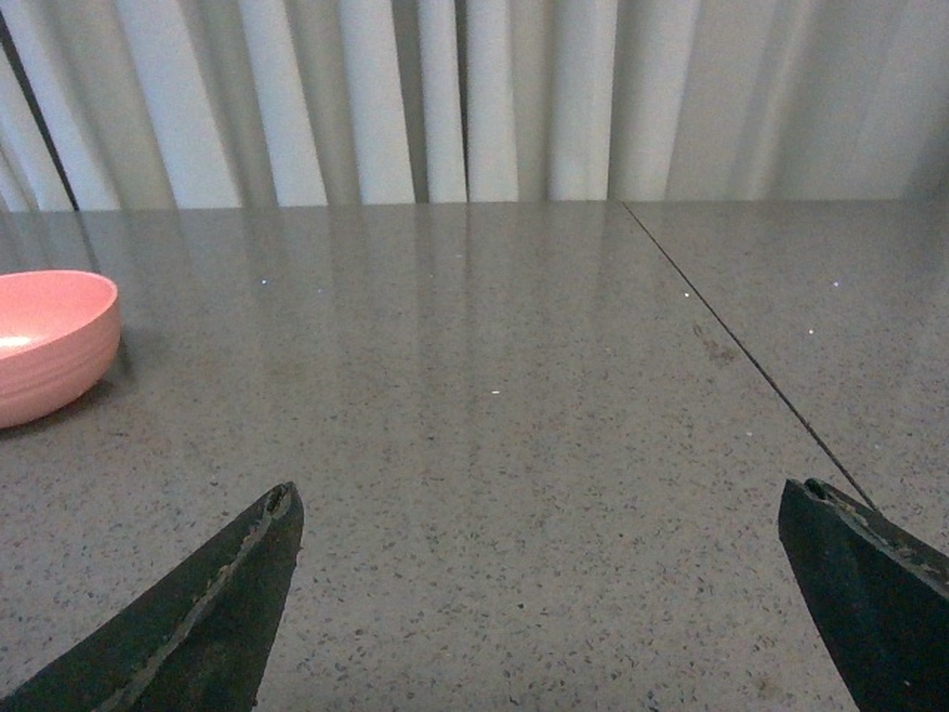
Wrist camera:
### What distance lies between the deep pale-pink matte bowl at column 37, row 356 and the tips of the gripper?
Approximately 30.7cm

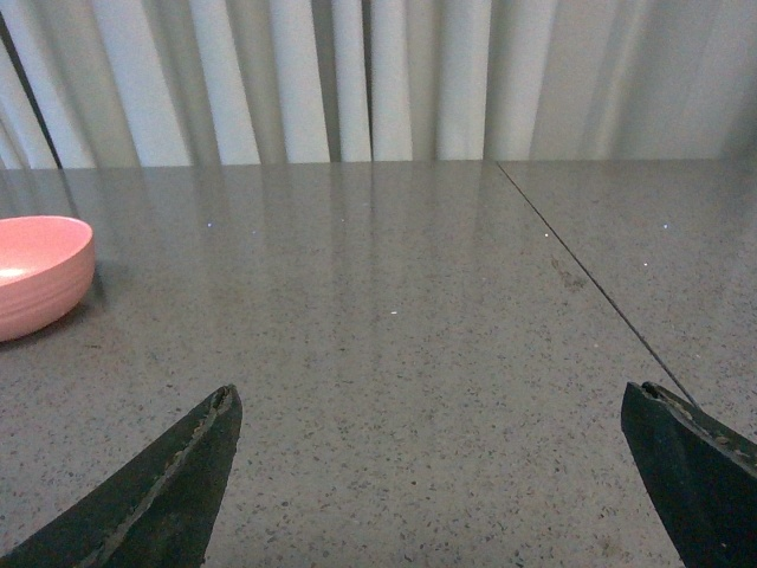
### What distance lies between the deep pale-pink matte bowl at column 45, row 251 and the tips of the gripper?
Approximately 41.9cm

